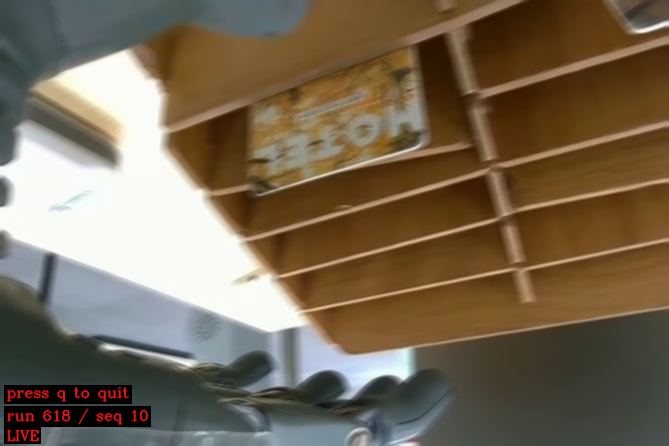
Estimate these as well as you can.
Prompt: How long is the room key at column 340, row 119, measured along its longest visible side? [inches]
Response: About 2.1 inches.

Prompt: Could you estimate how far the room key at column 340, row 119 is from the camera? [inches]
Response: Estimated at 5.5 inches.

